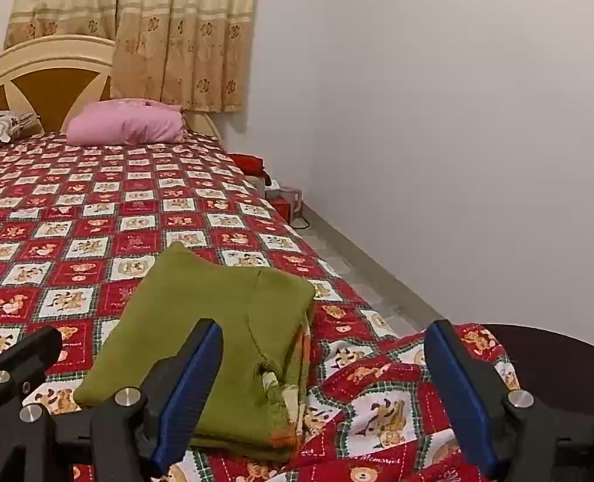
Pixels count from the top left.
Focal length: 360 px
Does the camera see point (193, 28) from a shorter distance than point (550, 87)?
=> nope
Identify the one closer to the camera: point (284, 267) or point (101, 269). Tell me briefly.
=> Closer: point (101, 269)
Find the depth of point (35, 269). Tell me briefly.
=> Roughly 48.2cm.
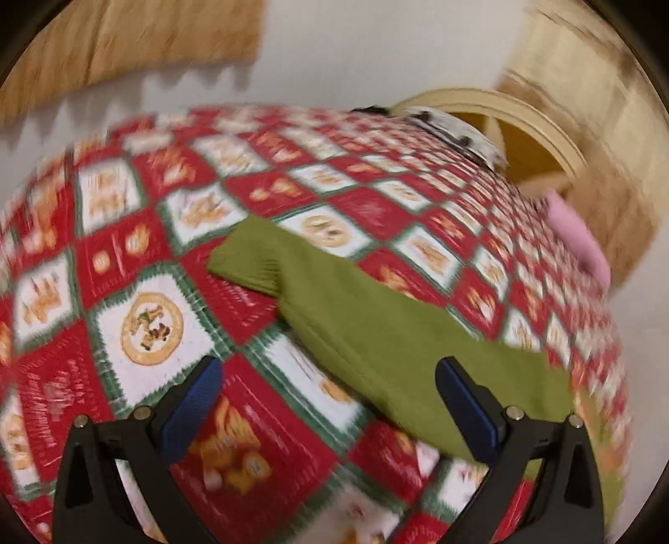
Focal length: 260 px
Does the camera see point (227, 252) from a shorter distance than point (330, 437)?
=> nope
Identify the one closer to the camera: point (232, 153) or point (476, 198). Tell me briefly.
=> Closer: point (232, 153)
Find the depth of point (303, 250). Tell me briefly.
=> Roughly 22.3cm.
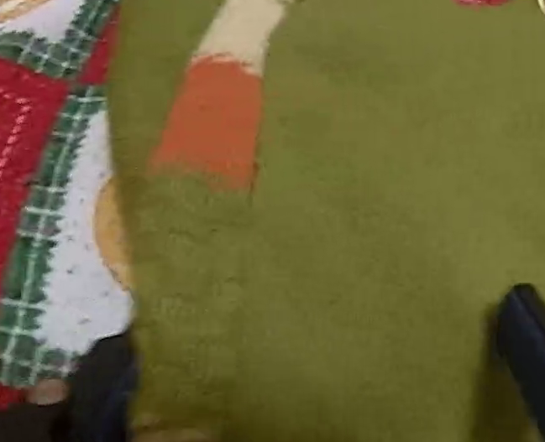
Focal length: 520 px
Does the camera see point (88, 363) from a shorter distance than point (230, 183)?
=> yep
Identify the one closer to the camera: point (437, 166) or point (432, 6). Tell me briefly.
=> Closer: point (437, 166)
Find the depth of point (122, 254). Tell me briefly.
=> Roughly 12.6cm.
